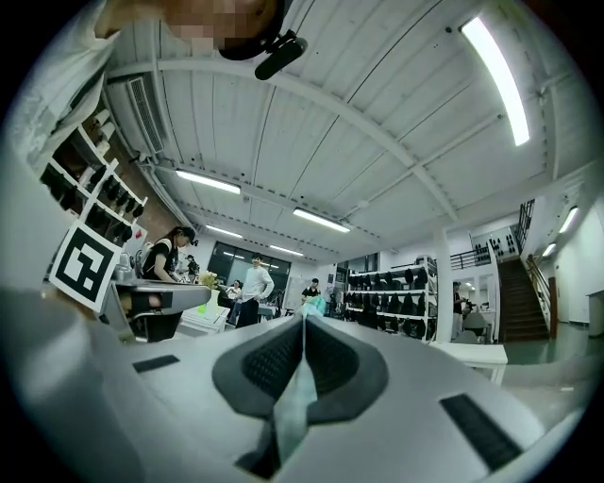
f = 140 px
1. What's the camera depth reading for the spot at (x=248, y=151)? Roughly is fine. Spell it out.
Six feet.
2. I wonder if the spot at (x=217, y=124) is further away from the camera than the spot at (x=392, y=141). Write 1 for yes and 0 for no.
1
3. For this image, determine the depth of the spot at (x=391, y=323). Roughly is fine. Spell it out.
Seven feet.
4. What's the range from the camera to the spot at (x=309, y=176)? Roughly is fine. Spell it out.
Seven feet.
